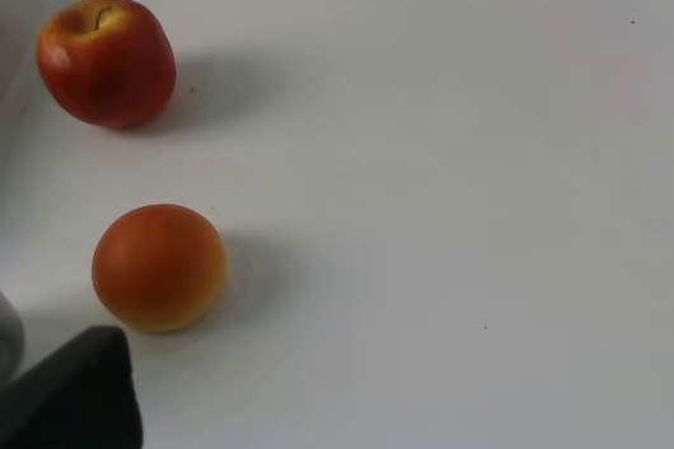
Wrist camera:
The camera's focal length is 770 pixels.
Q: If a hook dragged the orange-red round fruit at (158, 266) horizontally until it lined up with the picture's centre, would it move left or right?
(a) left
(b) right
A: b
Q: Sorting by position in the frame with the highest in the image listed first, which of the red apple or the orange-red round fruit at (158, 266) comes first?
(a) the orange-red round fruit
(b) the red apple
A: b
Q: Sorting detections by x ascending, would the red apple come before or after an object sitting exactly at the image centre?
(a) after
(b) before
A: b
